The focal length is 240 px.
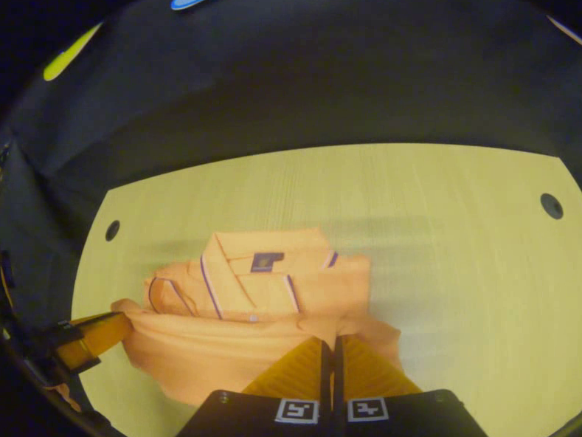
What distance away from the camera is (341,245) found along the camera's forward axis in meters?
0.27

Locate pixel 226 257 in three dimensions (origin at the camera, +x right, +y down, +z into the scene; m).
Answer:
(-0.084, 0.054, 0.290)

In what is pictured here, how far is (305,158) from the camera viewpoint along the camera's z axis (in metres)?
0.38

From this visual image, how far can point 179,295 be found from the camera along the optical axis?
0.900 ft

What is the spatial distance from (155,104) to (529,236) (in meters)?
0.64

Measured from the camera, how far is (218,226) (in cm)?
33.2

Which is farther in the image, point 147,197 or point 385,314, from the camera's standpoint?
point 147,197

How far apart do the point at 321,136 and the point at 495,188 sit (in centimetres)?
30.6

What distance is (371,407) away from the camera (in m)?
0.05

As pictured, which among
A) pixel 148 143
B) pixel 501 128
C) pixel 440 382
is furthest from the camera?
pixel 148 143

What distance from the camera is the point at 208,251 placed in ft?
0.99

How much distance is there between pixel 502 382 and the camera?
0.12 meters

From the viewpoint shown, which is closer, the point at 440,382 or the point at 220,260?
the point at 440,382

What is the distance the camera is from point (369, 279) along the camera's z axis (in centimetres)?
24.1

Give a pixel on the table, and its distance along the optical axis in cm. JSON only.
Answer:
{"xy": [485, 262], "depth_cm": 21.2}

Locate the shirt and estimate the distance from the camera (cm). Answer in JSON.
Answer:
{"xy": [256, 314], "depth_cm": 24.0}

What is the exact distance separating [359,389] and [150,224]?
42.9 cm

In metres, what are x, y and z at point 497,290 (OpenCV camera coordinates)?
(0.241, 0.093, 0.187)

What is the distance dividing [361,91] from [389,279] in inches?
11.56
